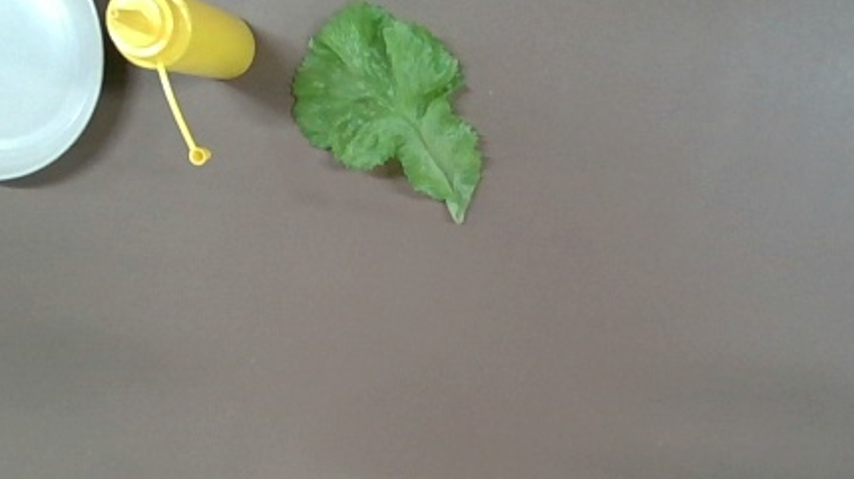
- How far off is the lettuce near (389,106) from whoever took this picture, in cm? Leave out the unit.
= 55.9
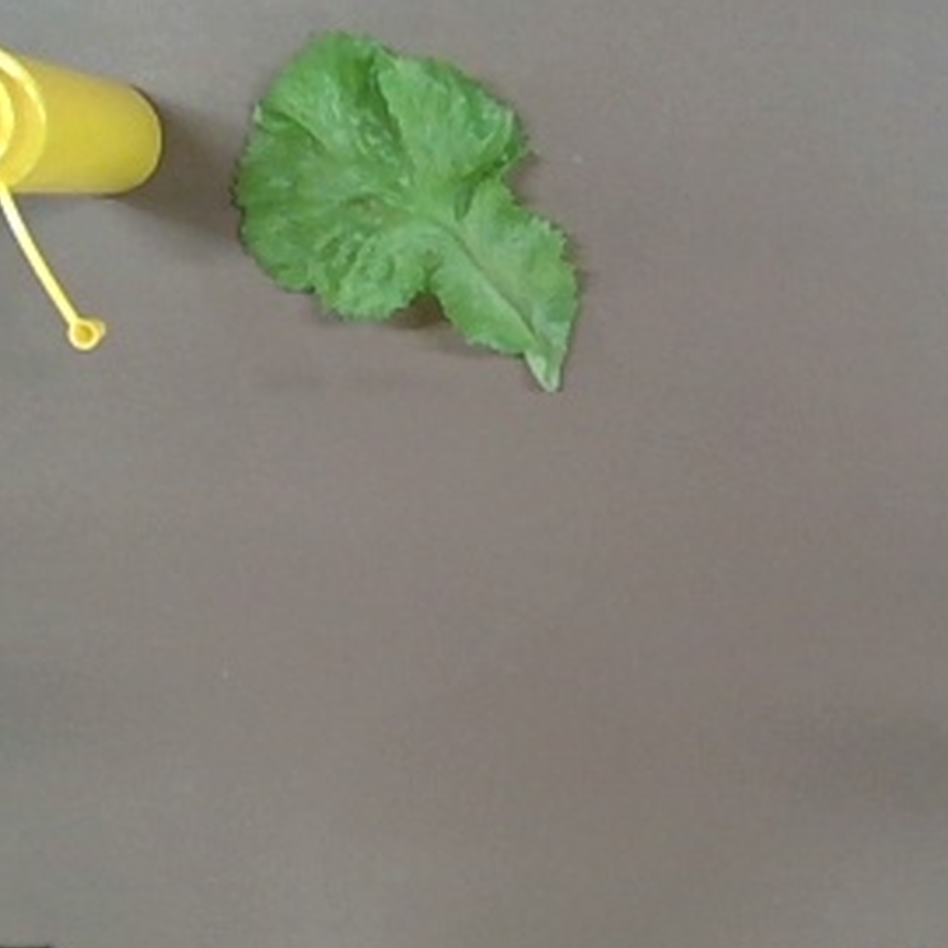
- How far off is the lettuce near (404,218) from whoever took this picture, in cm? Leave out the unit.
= 56.6
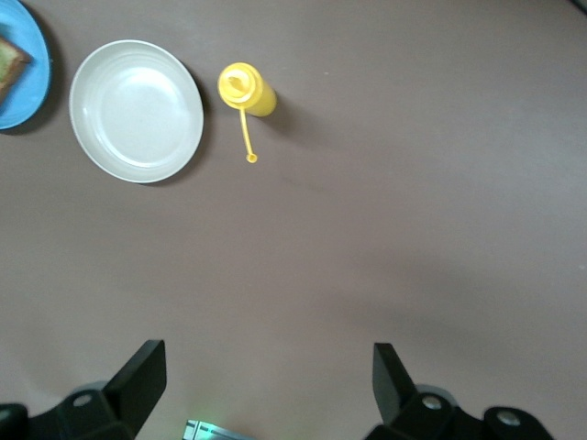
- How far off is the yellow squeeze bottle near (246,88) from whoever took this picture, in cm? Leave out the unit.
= 37.0
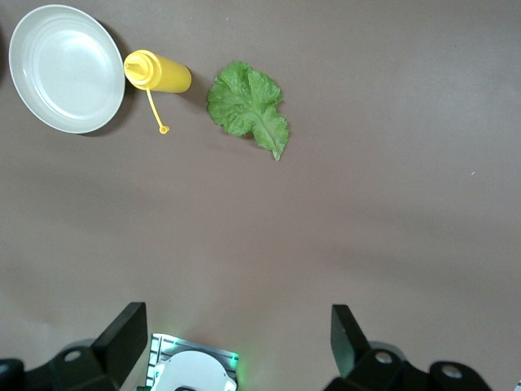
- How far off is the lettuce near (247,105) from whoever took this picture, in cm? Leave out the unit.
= 52.2
